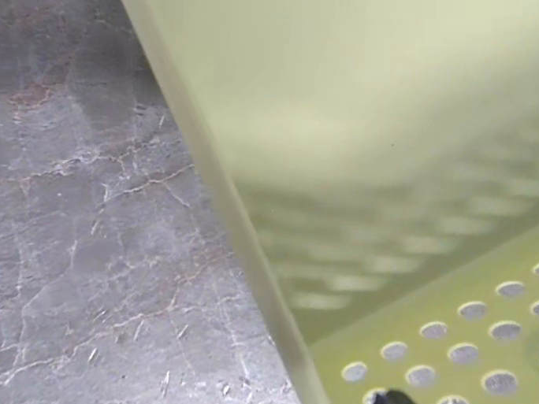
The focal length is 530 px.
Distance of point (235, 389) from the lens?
8.2 in or so.
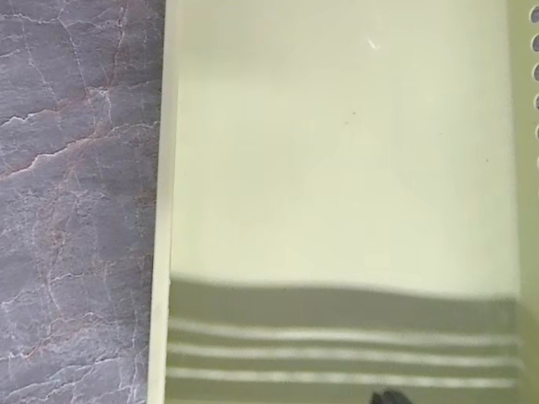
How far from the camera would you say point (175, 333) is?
Around 10.3 in.
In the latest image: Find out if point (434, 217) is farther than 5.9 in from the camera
Yes
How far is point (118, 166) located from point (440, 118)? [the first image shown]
Estimated: 4.7 in.
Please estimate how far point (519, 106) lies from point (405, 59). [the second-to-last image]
Looks like 1.8 in.
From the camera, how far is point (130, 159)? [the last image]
It's about 10.2 in away.
